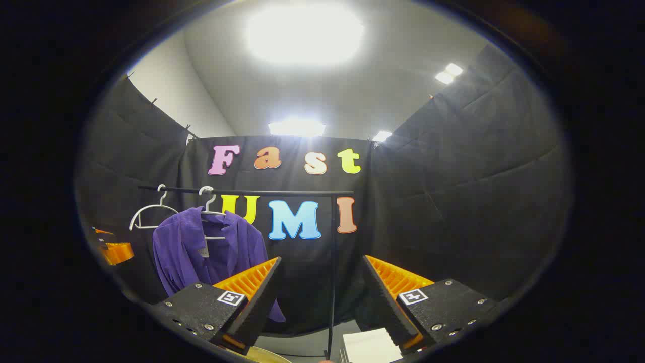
For pixel x=378, y=135 versus the purple shirt at pixel x=201, y=252, closer to the camera is the purple shirt at pixel x=201, y=252.
Out of pixel x=384, y=101 and pixel x=304, y=160, closest to the camera is pixel x=304, y=160.
The vector from the purple shirt at pixel x=201, y=252 to pixel x=378, y=135 has a length of 383 centimetres.
Pixel x=384, y=101 lies at a distance from pixel x=453, y=229 of about 271 centimetres.
